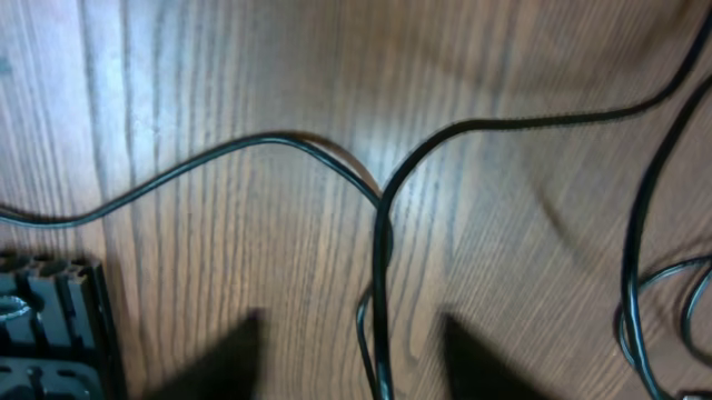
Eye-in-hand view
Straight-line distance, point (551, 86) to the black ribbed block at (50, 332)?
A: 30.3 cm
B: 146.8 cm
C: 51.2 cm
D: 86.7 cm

A

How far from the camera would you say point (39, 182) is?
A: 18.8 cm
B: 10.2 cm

A

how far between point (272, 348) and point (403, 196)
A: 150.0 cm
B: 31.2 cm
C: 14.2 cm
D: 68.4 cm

C

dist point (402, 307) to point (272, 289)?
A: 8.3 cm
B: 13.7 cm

A

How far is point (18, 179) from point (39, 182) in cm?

1.0 cm.

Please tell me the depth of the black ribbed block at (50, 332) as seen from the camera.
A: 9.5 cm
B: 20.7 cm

B

